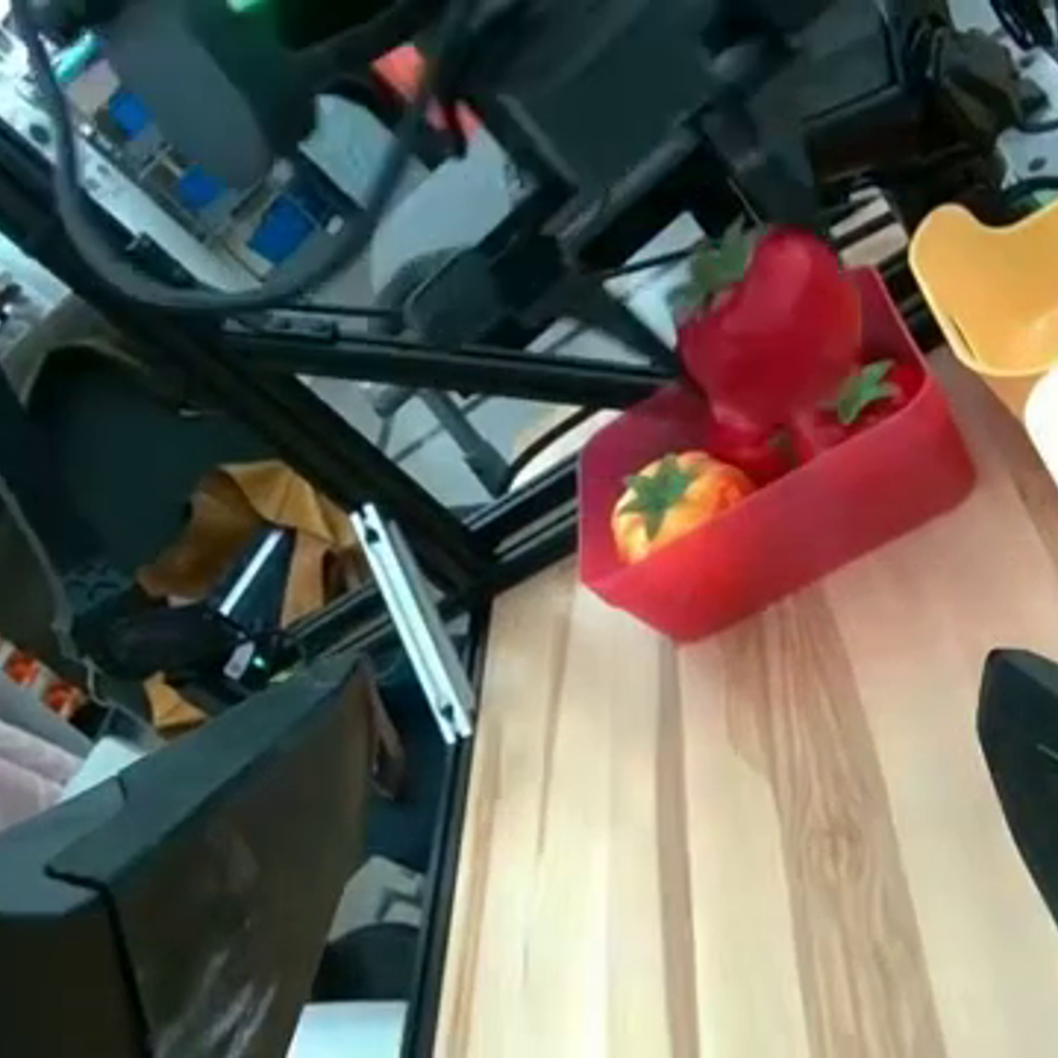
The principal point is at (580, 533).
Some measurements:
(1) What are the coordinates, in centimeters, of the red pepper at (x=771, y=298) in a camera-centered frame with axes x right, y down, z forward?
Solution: (6.1, -8.0, 32.4)
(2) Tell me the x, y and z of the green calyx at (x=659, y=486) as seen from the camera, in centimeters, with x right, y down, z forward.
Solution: (3.4, -2.4, 47.2)
